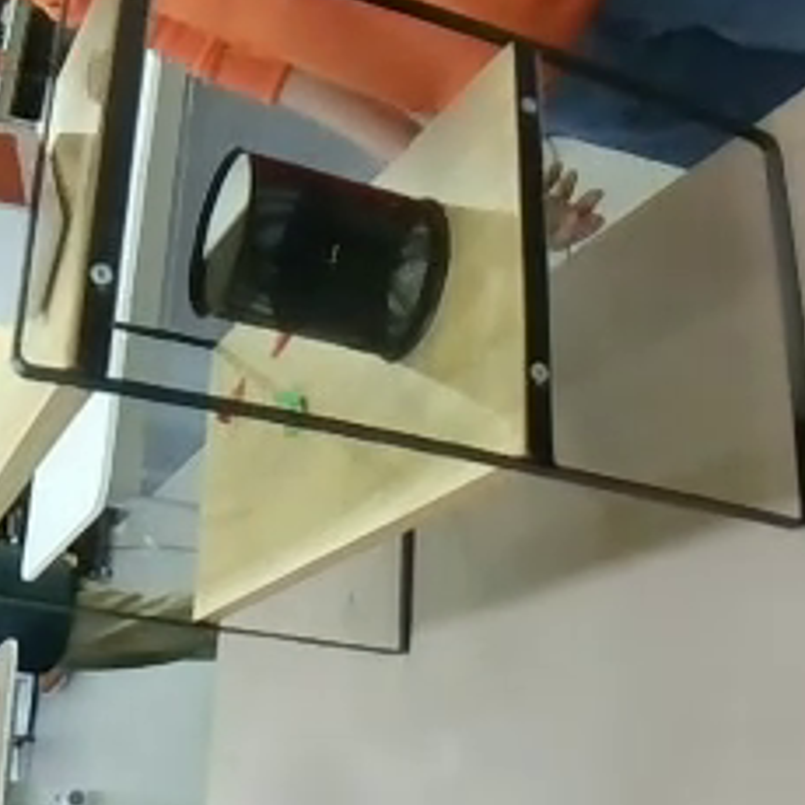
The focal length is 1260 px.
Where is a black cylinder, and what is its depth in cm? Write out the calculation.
Pixel: (320, 250)
Edge pixels: (300, 334), (339, 181)
Span in pixels = sqrt((339 - 300)^2 + (334 - 181)^2) = 158 px
Real span: about 7.4 cm
Distance = focal length * real span / span in pixels = 1260 * 7.4 / 158 = 59.0 cm
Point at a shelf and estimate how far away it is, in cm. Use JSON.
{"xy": [306, 488], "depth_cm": 68.4}
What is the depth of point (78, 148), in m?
0.452
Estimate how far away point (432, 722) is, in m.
0.838
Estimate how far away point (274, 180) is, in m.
0.562
